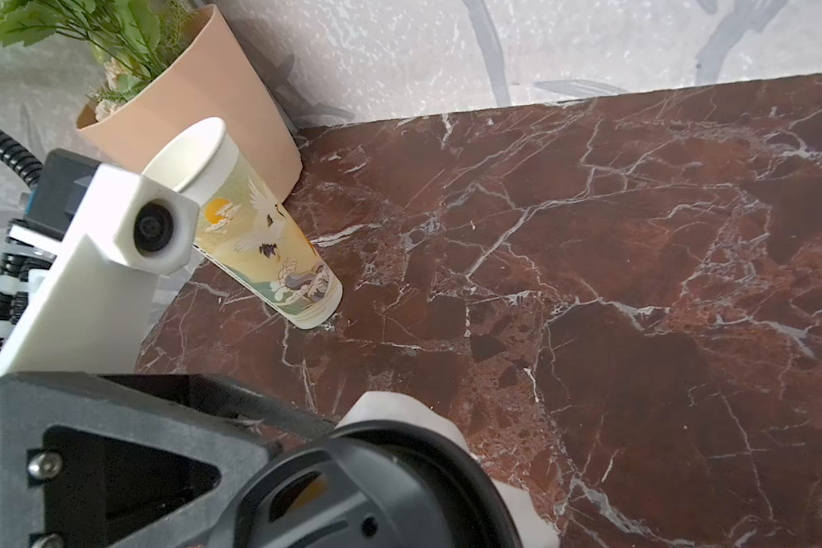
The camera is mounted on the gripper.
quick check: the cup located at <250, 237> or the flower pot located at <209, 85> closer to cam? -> the cup
